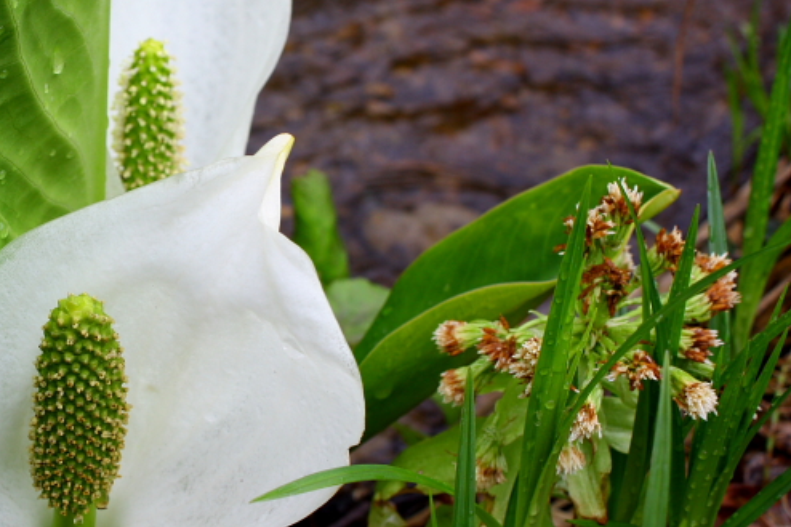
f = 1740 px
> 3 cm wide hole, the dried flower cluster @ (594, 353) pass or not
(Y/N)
N
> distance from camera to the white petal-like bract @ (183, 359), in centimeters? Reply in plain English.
The distance from the camera to the white petal-like bract @ (183, 359) is 43.8 cm.
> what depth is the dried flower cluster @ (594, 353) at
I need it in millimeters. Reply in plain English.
The range from the camera to the dried flower cluster @ (594, 353) is 438 mm.
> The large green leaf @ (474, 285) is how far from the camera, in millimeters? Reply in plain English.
From where the picture was taken, the large green leaf @ (474, 285) is about 509 mm away.
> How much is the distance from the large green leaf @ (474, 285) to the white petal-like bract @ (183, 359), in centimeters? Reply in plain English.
In the real scene, the large green leaf @ (474, 285) and the white petal-like bract @ (183, 359) are separated by 11.2 cm, point to point.
